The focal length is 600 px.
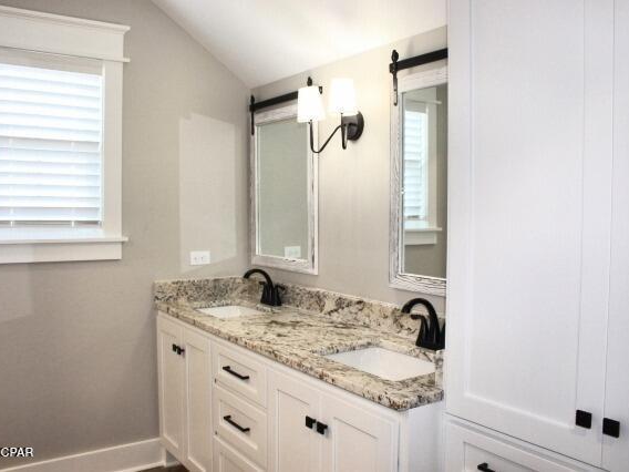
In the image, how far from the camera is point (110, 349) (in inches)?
128

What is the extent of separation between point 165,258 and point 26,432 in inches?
44.8

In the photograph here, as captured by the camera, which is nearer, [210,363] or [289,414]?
[289,414]

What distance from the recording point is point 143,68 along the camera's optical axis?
3.28 meters

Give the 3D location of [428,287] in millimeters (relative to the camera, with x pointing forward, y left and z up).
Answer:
(2411, -457, -207)

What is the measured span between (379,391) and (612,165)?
34.1 inches

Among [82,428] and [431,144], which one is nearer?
[431,144]

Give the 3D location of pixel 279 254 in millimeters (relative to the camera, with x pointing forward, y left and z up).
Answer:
(3377, 197, -103)

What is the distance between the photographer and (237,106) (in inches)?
141

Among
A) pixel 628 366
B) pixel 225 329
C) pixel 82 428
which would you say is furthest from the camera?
pixel 82 428

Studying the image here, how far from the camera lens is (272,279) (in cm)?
345

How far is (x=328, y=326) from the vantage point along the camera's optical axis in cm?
272

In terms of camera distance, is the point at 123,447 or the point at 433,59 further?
the point at 123,447

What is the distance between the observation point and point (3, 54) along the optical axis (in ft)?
9.62

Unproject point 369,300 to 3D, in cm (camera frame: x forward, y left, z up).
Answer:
(271, -25, -29)

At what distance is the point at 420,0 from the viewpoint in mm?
2269

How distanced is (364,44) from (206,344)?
154 centimetres

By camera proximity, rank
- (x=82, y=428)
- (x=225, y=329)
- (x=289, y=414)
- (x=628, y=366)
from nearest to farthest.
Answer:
(x=628, y=366)
(x=289, y=414)
(x=225, y=329)
(x=82, y=428)

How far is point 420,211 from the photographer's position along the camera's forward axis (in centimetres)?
246

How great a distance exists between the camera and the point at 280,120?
3.32 m

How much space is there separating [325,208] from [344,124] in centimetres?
46

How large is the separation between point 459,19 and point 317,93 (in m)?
1.21

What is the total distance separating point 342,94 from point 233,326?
1.13 metres
